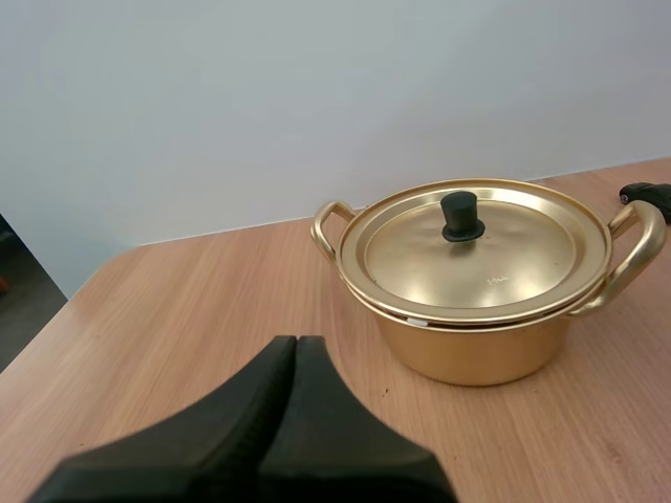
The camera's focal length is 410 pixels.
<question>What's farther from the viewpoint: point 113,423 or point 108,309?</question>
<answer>Probably point 108,309.</answer>
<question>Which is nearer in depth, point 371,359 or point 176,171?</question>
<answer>Going with point 371,359.</answer>
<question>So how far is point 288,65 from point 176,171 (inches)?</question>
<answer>My estimate is 7.1 inches.</answer>
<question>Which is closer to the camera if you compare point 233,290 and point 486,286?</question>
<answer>I'd say point 486,286.</answer>
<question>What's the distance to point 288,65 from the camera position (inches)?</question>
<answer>Approximately 16.1 inches.</answer>
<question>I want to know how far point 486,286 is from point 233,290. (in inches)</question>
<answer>Somewhere around 10.1 inches.</answer>
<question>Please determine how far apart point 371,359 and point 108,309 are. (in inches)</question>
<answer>11.4 inches</answer>
